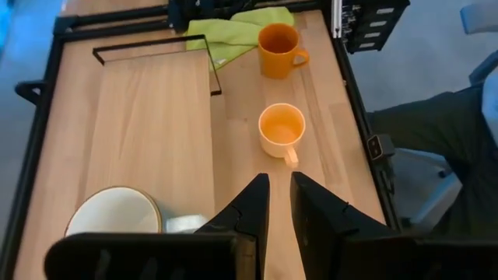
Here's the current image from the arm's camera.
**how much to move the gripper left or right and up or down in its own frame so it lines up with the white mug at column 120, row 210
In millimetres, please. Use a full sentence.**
The sideways and vertical offset from the gripper's axis to the white mug at column 120, row 210 is 151 millimeters left and 104 millimeters down.

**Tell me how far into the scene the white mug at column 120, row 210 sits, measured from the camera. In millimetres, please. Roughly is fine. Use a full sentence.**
The depth of the white mug at column 120, row 210 is 269 millimeters.

